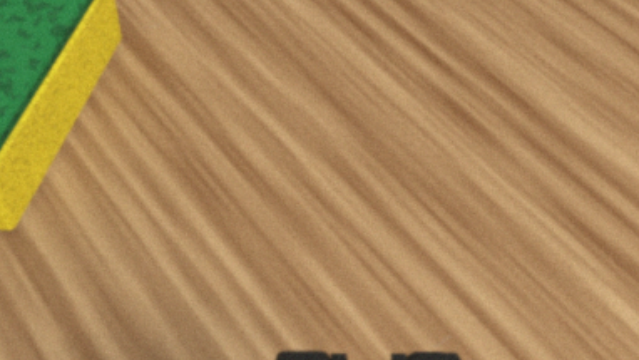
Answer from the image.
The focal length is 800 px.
pixel (17, 66) z distance from camera - 24.6cm
z offset pixel (581, 129) from pixel (22, 181) - 4.6cm
distance from camera to pixel (574, 210) - 27.6cm
pixel (4, 225) depth value - 25.1cm
estimated depth of pixel (235, 225) - 26.3cm
pixel (529, 174) z-depth - 28.4cm
distance pixel (17, 66) to pixel (22, 181) - 3.6cm
